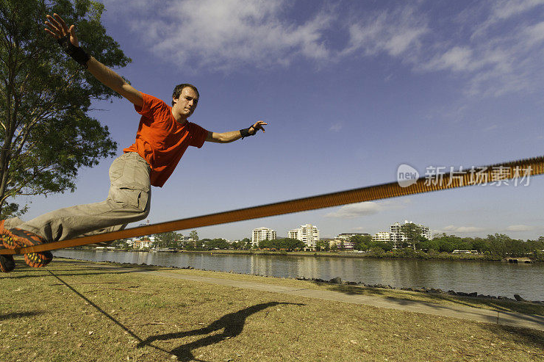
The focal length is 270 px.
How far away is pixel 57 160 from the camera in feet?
43.7

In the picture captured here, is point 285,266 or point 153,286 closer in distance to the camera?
point 153,286

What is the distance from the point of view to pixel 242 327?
4.86 meters

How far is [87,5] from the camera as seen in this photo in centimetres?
1217

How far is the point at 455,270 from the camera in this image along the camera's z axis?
42.8 metres

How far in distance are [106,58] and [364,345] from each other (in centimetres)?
1592

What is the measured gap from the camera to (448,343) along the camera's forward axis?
454 cm

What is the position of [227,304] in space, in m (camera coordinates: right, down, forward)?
(-1.06, 2.93, 6.57)

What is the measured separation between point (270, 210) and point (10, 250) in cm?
251

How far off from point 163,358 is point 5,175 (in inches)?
537

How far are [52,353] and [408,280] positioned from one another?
31585mm

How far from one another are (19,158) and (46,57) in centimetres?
526

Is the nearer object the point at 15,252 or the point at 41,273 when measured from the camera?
the point at 15,252

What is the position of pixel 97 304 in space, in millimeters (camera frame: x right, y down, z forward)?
(-3733, 2633, 5830)

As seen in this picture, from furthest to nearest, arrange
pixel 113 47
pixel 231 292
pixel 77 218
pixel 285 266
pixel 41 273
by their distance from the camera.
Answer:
1. pixel 285 266
2. pixel 113 47
3. pixel 41 273
4. pixel 231 292
5. pixel 77 218

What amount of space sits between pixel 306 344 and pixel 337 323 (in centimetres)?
136

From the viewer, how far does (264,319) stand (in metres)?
5.38

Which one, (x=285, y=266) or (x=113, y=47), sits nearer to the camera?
(x=113, y=47)

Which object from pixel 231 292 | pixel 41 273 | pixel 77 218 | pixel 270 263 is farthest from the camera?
pixel 270 263

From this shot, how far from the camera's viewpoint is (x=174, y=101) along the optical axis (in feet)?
9.62

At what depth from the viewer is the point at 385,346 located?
4.28 metres

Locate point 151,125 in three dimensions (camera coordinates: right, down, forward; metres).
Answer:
(-1.17, -0.55, 2.64)

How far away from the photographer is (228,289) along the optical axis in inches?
344
